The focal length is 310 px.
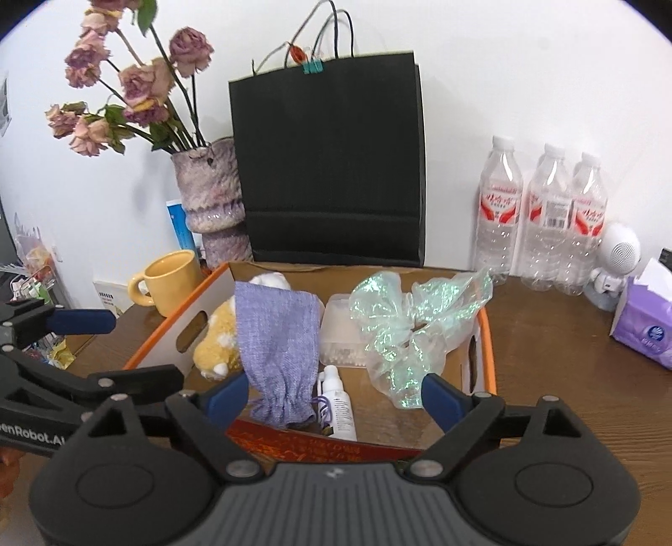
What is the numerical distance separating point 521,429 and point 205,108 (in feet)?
2.122

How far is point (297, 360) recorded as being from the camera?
29.0cm

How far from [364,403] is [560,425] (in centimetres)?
23.5

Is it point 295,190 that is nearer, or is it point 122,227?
point 295,190

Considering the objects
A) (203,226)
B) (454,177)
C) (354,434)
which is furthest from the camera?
(203,226)

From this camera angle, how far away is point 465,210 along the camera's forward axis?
1.471ft

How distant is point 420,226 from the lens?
36.6 cm

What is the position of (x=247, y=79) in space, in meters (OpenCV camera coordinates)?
(-0.117, -0.296, 0.323)

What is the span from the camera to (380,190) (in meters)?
0.353

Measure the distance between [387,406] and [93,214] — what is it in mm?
1068

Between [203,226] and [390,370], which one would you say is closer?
[390,370]

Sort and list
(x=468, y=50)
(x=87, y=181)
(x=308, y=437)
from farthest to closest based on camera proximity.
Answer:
(x=87, y=181) > (x=468, y=50) > (x=308, y=437)

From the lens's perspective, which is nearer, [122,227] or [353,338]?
[353,338]

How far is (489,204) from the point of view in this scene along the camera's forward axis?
38.0 centimetres

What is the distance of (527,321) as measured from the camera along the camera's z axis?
367 mm

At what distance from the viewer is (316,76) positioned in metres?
0.299

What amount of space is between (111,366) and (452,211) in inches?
22.56

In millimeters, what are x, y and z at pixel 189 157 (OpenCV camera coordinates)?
(-227, -227, 411)

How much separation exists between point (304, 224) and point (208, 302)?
16.5 centimetres

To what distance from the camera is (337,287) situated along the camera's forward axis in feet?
1.290

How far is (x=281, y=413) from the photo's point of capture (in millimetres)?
260

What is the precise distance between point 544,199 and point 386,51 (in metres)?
0.310

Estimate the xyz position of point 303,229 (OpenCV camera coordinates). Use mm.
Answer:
(-44, -101, 420)
